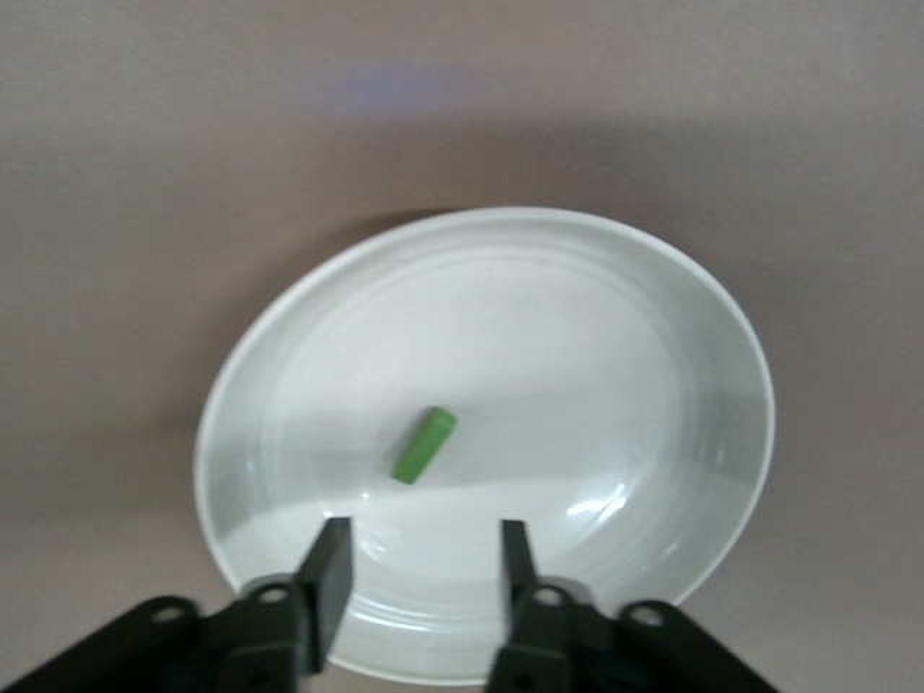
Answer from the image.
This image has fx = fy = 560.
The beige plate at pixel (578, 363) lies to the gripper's right.
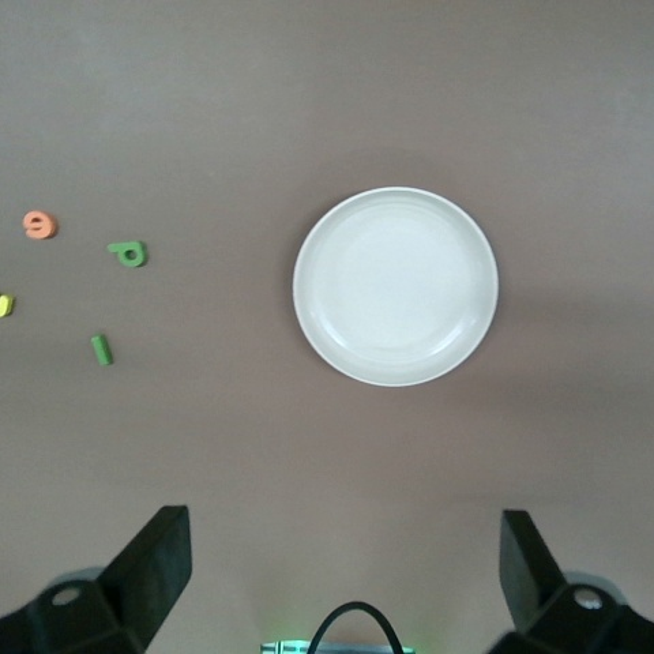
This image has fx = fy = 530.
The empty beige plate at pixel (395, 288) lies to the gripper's right.
